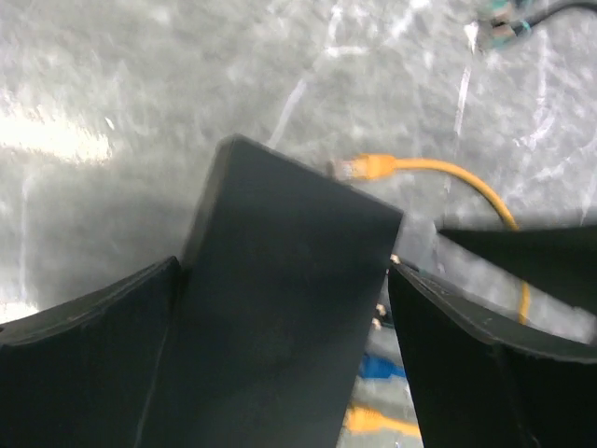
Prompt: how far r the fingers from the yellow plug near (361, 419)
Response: The Euclidean distance from the gripper fingertips to the yellow plug near (361, 419) is 10.9 cm.

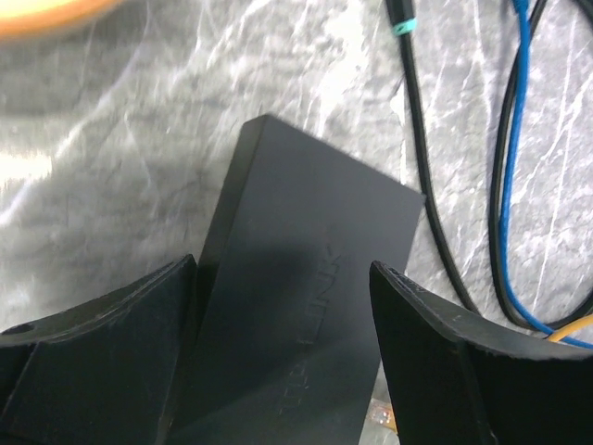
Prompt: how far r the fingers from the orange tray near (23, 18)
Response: The Euclidean distance from the gripper fingertips to the orange tray near (23, 18) is 12.0 cm.

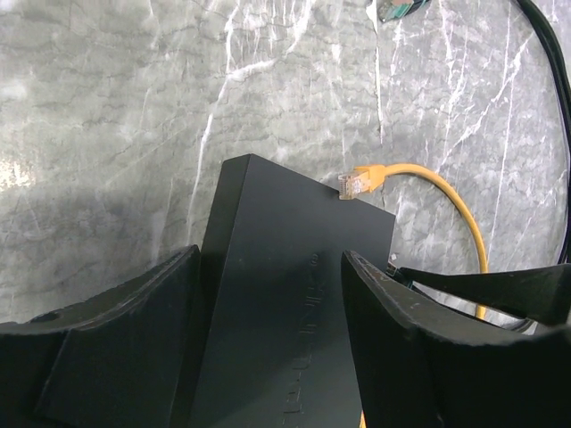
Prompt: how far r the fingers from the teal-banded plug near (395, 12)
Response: The Euclidean distance from the gripper fingertips to the teal-banded plug near (395, 12) is 19.7 cm.

